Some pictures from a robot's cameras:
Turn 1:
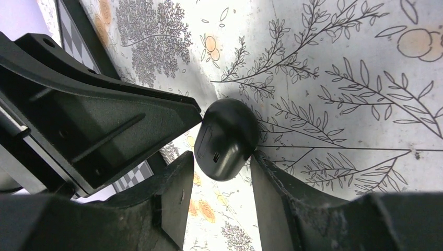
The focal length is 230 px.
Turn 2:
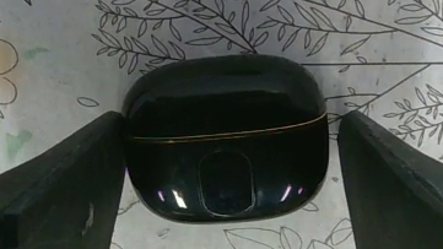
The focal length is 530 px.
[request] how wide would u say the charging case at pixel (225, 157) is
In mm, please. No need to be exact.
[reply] 51 millimeters
